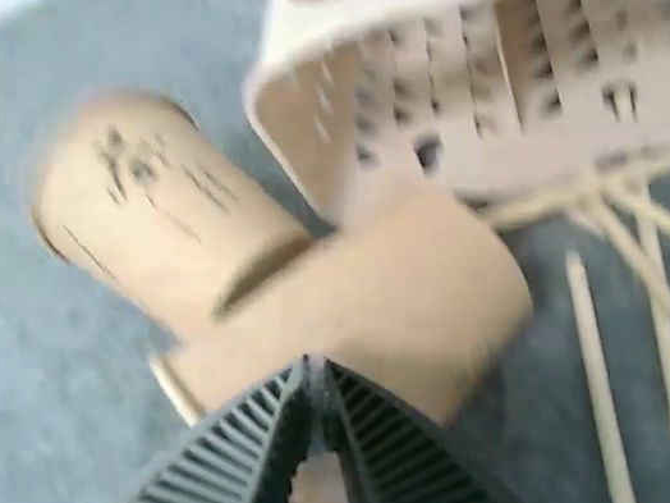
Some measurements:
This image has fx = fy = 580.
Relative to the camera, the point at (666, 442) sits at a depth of 155 millimeters.
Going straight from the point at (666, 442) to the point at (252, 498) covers 127 millimeters.
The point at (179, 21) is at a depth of 327 millimeters.
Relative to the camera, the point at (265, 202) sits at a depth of 190 millimeters.
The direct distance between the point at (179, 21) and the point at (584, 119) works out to 228 millimeters.
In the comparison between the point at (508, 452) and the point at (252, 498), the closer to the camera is the point at (252, 498).
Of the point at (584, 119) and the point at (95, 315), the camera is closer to the point at (584, 119).
